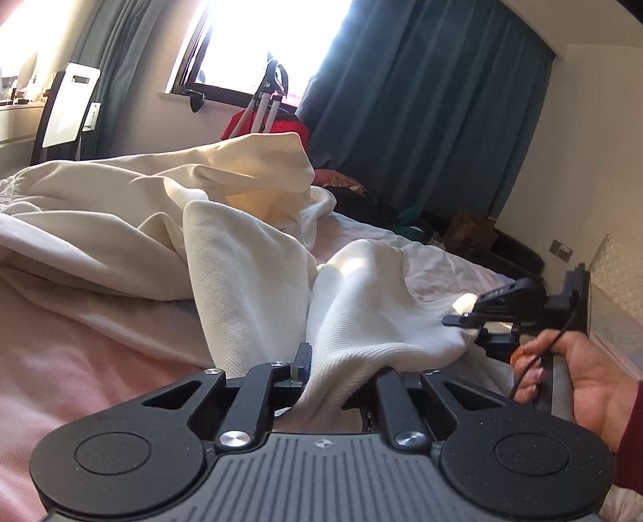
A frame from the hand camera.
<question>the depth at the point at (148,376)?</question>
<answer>~6.7 inches</answer>
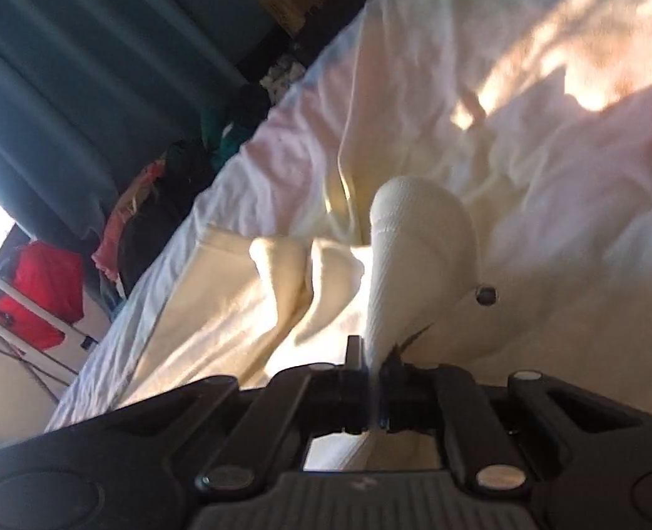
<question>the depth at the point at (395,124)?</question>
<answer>~16.1 inches</answer>
